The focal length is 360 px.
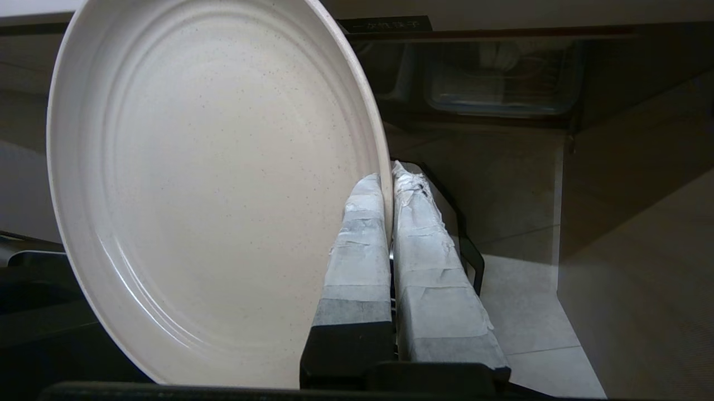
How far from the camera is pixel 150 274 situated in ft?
0.657

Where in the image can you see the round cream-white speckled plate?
(212, 189)
